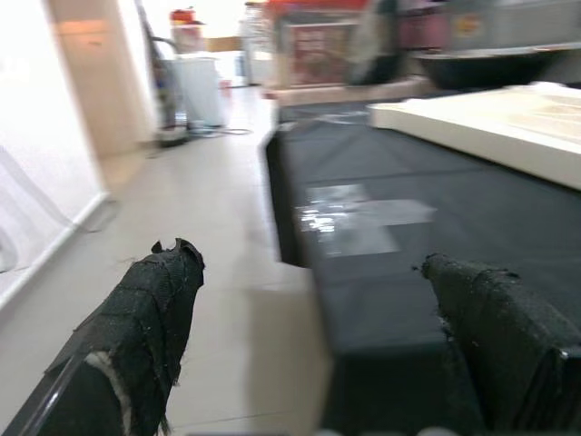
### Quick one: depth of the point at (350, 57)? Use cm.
113.9 cm

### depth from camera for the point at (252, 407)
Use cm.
85.8 cm

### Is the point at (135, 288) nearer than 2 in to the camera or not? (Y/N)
N

